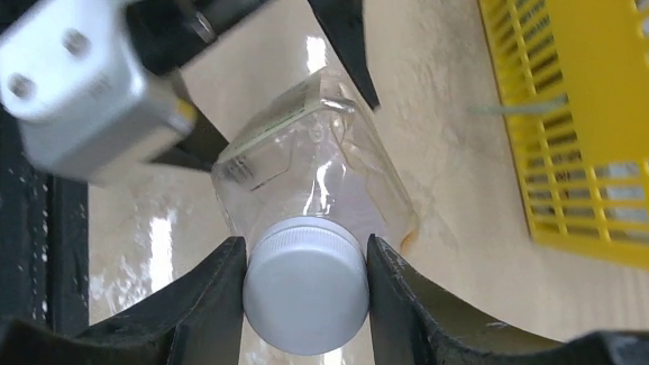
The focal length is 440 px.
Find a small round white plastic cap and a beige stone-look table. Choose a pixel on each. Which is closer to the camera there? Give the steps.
Small round white plastic cap: at (307, 288), depth ≈ 13.1 cm
Beige stone-look table: at (472, 253), depth ≈ 42.4 cm
Compare the depths: 13.1 < 42.4
Closer to the camera: small round white plastic cap
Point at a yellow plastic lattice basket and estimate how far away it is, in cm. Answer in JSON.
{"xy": [595, 237], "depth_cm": 32.9}
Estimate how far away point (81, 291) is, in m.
0.385
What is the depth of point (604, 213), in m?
0.314
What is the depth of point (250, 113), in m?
0.416
